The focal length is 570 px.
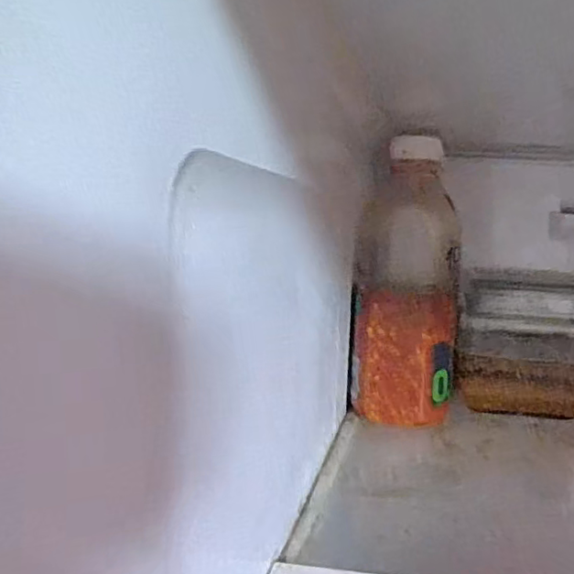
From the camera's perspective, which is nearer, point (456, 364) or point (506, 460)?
point (506, 460)

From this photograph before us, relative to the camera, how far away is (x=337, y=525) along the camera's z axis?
288 mm

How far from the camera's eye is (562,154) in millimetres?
508

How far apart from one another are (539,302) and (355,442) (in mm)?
184

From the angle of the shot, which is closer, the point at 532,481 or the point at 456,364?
the point at 532,481

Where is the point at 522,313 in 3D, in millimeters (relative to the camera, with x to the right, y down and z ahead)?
(188, 21, 434)

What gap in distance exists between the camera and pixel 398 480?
1.107 feet

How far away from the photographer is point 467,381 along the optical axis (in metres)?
0.446

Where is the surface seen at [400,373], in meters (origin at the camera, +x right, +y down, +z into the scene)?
(0.086, 0.066, 0.421)

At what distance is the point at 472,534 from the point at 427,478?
62mm

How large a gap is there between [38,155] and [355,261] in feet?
1.185

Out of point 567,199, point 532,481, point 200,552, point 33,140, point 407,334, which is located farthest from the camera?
point 567,199

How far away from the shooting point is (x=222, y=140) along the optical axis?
15.5 centimetres

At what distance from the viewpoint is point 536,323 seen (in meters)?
0.432

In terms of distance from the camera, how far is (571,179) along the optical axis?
1.678 ft

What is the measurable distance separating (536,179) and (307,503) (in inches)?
14.97

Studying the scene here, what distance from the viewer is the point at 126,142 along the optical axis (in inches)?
4.40

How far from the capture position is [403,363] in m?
0.418

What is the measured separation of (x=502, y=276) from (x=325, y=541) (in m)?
0.260

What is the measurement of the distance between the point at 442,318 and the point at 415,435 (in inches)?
3.47

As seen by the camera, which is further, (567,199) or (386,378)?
(567,199)

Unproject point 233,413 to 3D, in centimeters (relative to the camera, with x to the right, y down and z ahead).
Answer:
(-1.7, 4.3, 19.7)

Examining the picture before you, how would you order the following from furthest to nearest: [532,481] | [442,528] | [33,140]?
[532,481] > [442,528] > [33,140]
